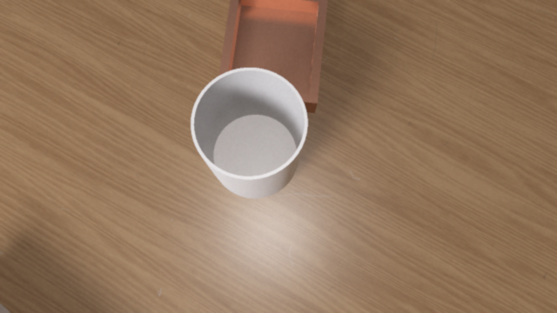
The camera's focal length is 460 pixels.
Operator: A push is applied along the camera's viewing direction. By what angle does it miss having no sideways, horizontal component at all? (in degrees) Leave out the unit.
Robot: 13
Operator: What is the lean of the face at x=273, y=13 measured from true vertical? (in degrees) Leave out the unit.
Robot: 88
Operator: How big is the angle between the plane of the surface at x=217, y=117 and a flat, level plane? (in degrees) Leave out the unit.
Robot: 89
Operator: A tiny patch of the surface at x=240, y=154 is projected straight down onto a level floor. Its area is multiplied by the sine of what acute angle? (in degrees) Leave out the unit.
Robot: 90
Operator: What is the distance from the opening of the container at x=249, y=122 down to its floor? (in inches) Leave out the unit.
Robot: 3
